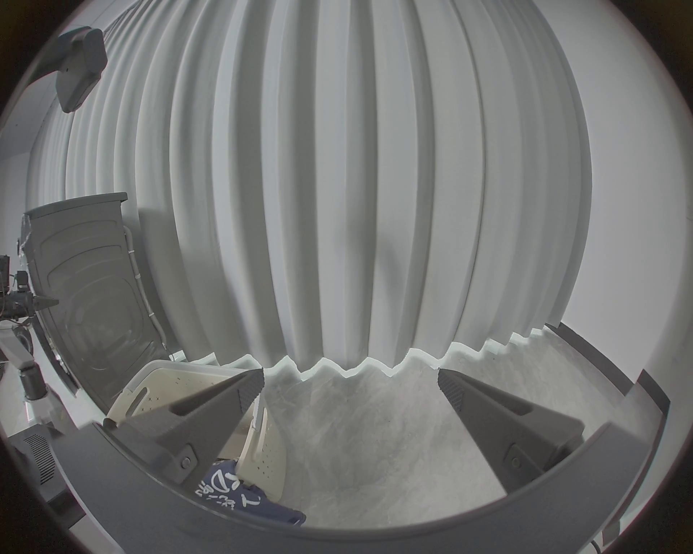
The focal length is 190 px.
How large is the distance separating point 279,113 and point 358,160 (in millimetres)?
280

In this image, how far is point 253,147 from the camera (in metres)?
0.508

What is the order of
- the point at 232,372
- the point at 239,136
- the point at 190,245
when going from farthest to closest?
the point at 190,245 > the point at 239,136 > the point at 232,372

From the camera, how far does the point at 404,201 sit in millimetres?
560

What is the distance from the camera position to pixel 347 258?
0.605 meters

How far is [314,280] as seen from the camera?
0.684 meters

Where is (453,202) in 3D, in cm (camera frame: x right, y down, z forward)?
(38.4, -26.5, 59.3)

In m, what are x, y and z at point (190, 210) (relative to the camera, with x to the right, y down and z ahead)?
(-0.567, -0.239, 0.538)

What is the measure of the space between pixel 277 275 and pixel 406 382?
68.7 cm

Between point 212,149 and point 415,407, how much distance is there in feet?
4.079

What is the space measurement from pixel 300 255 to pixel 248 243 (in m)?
0.186

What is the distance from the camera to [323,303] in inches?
28.54

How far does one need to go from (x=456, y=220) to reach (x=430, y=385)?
0.678 meters

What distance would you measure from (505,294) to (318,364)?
37.94 inches

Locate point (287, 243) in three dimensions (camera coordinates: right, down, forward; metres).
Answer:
(-0.187, -0.103, 0.573)

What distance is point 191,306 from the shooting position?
718 mm

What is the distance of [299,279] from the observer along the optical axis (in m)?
0.633

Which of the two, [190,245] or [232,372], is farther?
[190,245]

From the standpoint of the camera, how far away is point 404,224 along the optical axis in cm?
58.6

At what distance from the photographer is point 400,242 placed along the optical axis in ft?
2.010

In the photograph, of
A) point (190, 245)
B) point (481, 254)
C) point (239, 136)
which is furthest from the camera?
point (481, 254)

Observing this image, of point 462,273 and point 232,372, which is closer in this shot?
point 232,372

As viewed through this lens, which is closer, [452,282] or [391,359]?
[452,282]
